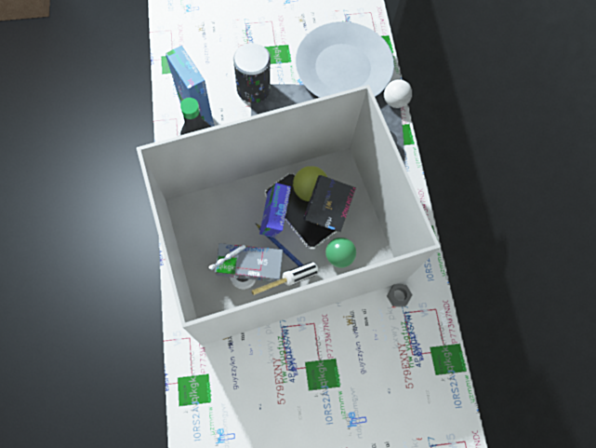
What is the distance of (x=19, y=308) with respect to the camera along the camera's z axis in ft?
5.833

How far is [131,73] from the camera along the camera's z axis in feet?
6.922

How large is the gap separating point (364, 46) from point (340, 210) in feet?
1.419

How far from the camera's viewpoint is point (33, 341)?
5.724 feet

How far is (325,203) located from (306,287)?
0.232 m

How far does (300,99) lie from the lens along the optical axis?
1141 millimetres

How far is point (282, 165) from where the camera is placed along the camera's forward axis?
1074 millimetres

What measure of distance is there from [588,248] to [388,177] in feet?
1.464

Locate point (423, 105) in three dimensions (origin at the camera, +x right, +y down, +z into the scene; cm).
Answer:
(44.0, -41.5, 188.4)

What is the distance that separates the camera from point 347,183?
1.077m

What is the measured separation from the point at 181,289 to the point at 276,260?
0.189 m

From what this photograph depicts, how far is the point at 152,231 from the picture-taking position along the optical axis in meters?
1.893

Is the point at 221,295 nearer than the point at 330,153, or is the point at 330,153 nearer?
the point at 221,295

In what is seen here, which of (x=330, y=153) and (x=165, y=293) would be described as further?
(x=330, y=153)

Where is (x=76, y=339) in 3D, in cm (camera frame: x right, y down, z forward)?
(-74.2, 38.7, 175.4)

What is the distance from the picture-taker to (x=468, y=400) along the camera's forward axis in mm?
954
